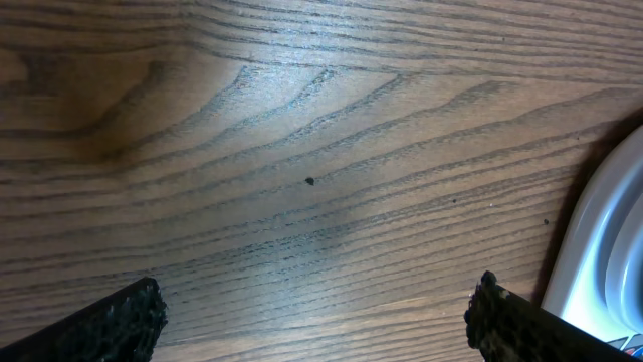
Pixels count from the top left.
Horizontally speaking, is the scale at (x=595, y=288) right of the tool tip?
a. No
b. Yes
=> b
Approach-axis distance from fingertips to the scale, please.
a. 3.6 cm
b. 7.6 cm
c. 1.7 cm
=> b
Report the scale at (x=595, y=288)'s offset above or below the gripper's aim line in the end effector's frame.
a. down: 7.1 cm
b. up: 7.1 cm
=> a
